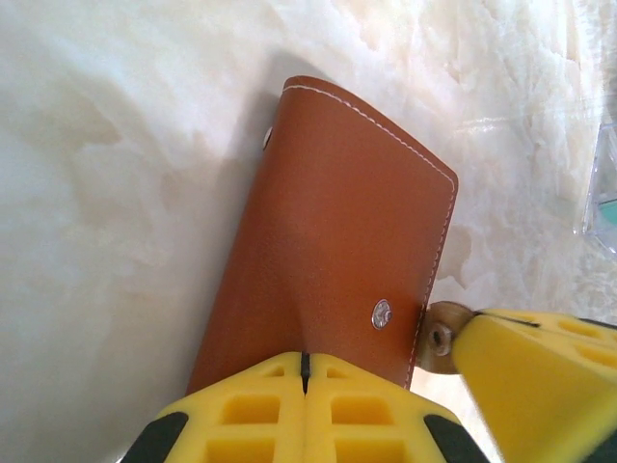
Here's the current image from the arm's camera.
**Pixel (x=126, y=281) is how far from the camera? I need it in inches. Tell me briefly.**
Around 3 in.

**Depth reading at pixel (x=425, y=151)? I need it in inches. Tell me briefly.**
Close to 5 in.

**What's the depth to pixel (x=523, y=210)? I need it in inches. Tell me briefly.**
Somewhere near 9 in.

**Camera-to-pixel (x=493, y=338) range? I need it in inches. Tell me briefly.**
Roughly 4 in.

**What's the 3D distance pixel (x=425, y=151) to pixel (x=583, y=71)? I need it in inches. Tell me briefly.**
Somewhere around 10 in.

